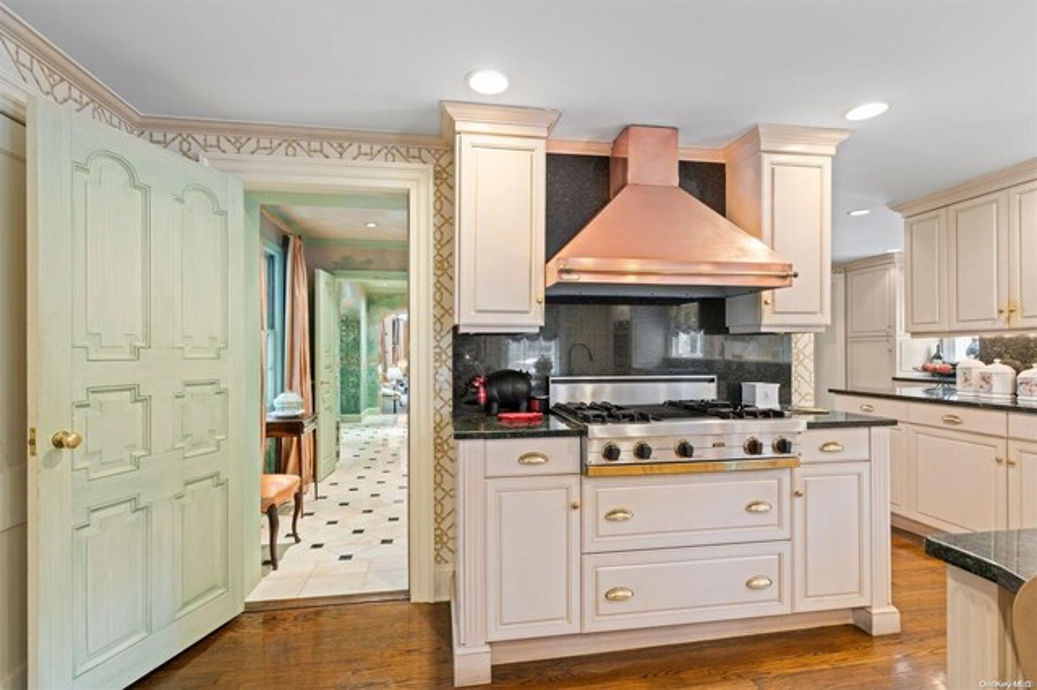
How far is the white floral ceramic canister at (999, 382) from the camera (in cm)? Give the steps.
Edges: (996, 358), (996, 400)
Real size ~ 27.6 cm
Apparent size = 400 - 358 = 42 px
Focal length ~ 490 px
Depth = focal length * real size / apparent size = 490 * 27.6 / 42 = 322.0 cm
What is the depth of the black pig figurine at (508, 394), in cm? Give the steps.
Edges: (483, 386), (532, 386)
Real size ~ 23.9 cm
Apparent size = 532 - 483 = 49 px
Depth = focal length * real size / apparent size = 490 * 23.9 / 49 = 239.0 cm
